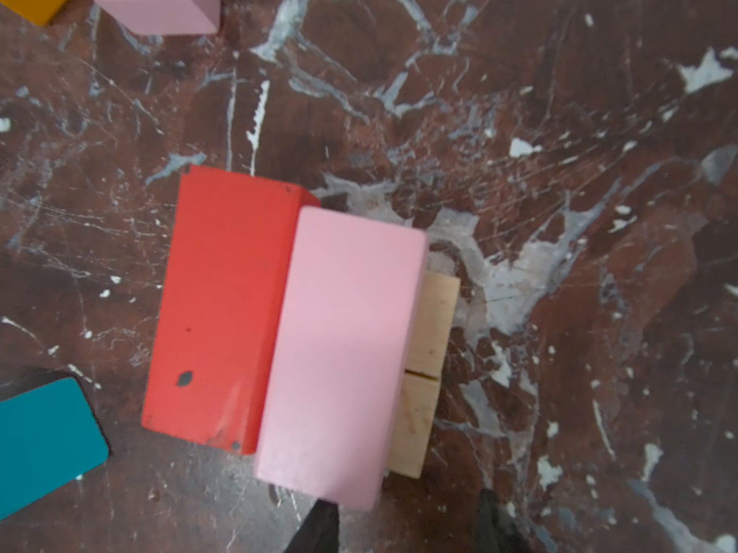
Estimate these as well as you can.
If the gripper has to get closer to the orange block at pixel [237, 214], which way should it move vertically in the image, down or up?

up

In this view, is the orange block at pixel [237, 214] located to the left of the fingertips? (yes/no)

yes

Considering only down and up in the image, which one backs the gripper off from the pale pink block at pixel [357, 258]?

down

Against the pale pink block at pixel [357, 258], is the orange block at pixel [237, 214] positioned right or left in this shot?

left

